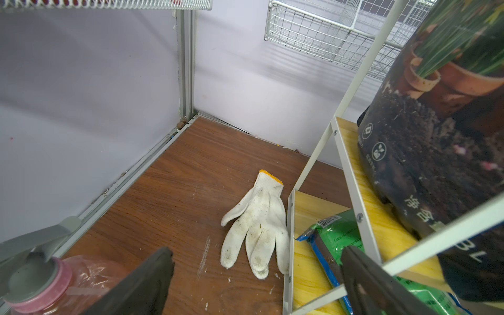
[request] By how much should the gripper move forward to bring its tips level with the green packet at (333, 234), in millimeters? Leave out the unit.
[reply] 117
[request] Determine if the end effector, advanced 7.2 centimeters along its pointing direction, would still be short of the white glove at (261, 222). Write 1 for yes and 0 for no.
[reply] 1
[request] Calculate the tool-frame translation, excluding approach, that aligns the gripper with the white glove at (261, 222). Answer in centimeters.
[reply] 1.4 right; 16.2 down
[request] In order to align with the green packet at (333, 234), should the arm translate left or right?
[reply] right
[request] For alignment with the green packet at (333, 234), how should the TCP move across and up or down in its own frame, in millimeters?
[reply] 114 right; 122 down
